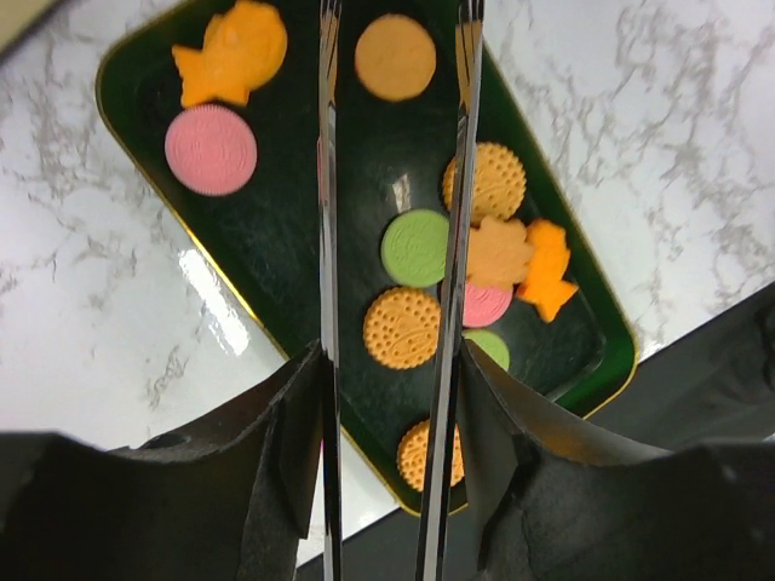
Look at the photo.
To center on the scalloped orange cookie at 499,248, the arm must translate right.
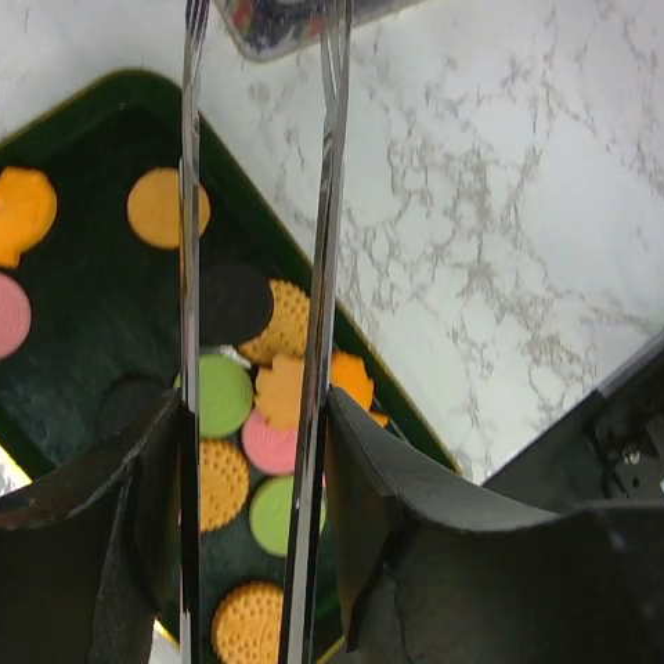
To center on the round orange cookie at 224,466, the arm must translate left.
